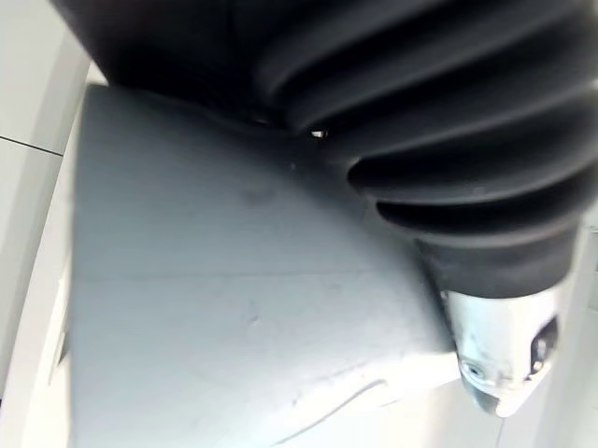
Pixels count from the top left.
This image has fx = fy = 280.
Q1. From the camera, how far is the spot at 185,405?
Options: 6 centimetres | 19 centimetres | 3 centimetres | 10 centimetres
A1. 6 centimetres

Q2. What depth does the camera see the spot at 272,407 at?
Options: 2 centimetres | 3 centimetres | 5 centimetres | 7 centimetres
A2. 7 centimetres

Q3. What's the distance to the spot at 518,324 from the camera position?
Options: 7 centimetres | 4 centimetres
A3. 7 centimetres

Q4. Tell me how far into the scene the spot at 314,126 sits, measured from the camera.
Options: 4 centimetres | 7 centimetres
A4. 7 centimetres

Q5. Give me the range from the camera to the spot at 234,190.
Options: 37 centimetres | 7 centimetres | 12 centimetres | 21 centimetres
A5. 7 centimetres

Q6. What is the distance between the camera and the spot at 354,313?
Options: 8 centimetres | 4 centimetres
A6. 8 centimetres

